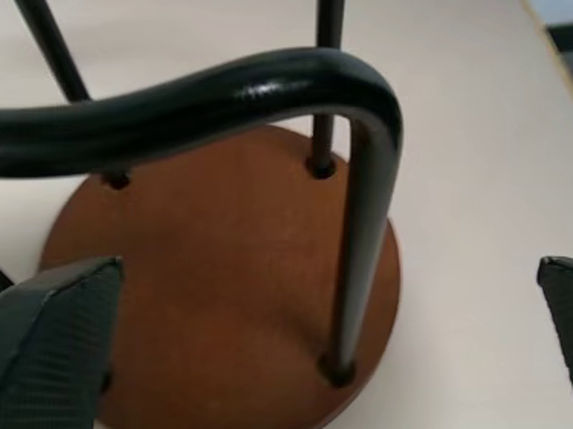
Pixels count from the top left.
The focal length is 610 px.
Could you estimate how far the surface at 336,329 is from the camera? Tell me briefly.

Estimated at 13.1 cm.

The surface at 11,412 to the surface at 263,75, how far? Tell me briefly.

Estimated: 4.3 cm.

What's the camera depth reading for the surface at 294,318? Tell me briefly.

16.3 cm from the camera.

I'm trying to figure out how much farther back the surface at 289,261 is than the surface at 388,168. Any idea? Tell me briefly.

By about 9.1 cm.

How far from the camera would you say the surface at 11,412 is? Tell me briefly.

It's roughly 6.0 cm from the lens.

